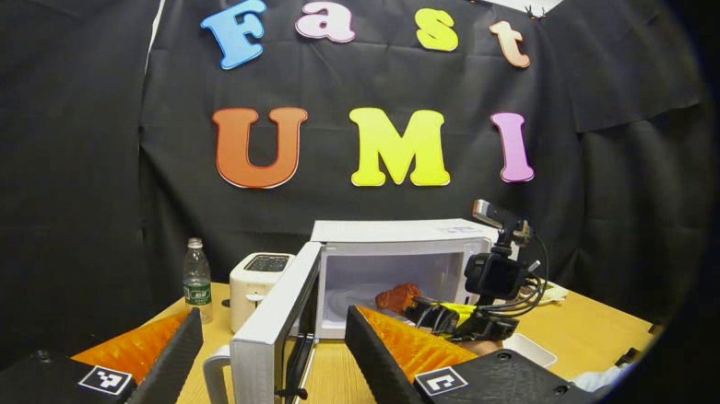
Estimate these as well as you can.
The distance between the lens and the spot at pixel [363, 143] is 92 cm.
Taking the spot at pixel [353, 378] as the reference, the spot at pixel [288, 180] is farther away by 49 cm.
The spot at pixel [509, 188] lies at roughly 98 cm from the camera.
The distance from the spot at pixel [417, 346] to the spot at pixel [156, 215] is 93 cm.
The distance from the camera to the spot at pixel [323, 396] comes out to 34 cm.
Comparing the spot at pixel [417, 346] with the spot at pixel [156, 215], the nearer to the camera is the spot at pixel [417, 346].
